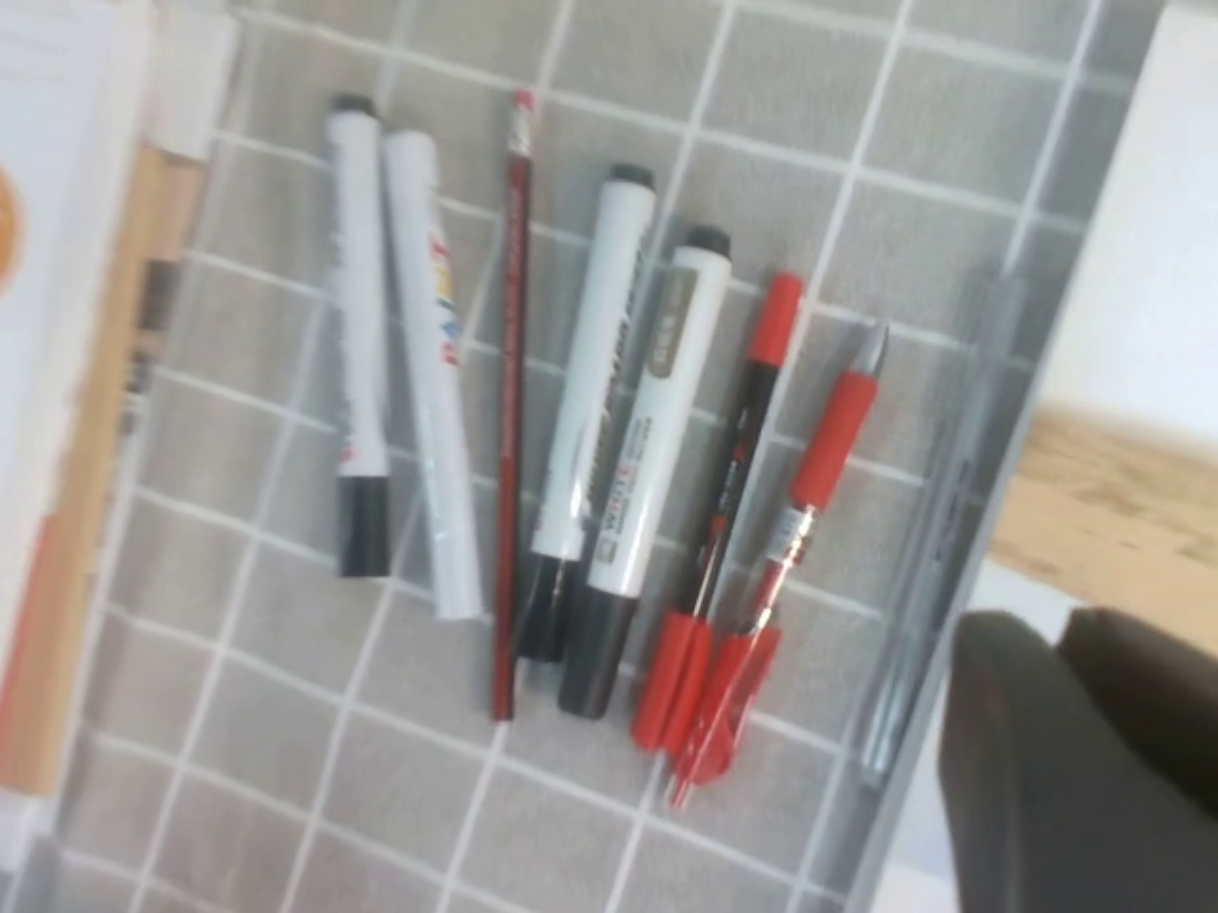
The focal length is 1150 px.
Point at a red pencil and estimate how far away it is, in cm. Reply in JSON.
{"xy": [510, 400], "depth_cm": 34.0}
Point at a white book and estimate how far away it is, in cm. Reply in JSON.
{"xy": [1142, 248], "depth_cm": 29.2}
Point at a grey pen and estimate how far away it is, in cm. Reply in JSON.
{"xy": [942, 516], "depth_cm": 31.7}
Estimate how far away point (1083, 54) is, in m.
0.31
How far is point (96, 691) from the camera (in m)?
0.37
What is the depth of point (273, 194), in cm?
36.2
